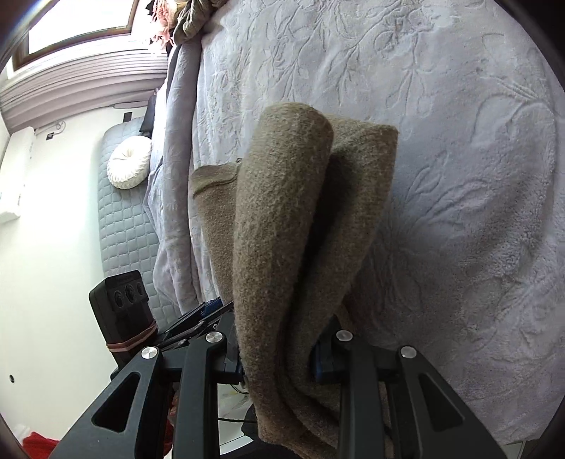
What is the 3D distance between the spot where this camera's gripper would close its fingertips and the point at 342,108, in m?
0.148

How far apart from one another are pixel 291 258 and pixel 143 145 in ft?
4.729

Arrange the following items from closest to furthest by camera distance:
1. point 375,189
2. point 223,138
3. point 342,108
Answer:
1. point 375,189
2. point 342,108
3. point 223,138

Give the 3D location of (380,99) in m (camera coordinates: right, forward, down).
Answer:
(0.070, 0.112, -0.095)

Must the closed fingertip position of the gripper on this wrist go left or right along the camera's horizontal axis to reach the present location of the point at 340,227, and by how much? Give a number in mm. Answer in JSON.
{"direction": "right", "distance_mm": 18}

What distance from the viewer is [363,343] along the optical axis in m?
0.074

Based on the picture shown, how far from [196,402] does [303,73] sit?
241 mm

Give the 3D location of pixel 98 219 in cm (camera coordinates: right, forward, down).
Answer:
(-113.5, 103.0, -13.7)

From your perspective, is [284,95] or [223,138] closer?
[284,95]

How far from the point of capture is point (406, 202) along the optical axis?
11.2 centimetres

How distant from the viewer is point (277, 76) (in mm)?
193

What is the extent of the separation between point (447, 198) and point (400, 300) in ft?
0.227

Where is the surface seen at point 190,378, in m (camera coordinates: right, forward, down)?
(-0.028, 0.056, 0.044)

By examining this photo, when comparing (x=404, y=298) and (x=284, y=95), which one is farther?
(x=284, y=95)

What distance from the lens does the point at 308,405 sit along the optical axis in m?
0.076

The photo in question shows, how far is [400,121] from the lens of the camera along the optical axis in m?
0.104

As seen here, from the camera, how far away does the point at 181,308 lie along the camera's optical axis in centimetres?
68.1

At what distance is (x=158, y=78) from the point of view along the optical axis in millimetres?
1356

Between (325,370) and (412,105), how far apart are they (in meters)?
0.146

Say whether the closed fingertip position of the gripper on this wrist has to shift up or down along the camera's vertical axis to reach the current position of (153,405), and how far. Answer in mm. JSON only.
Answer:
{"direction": "down", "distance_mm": 18}

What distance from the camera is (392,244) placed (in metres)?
0.123

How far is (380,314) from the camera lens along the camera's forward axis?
13.3 centimetres

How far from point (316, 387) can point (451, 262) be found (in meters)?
0.093

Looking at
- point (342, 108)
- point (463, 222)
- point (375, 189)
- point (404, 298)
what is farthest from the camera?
point (342, 108)

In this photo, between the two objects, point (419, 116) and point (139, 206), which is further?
point (139, 206)

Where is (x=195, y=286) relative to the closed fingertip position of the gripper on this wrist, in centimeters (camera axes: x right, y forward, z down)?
(-26.4, 52.5, 11.1)

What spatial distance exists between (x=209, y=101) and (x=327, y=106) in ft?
1.073
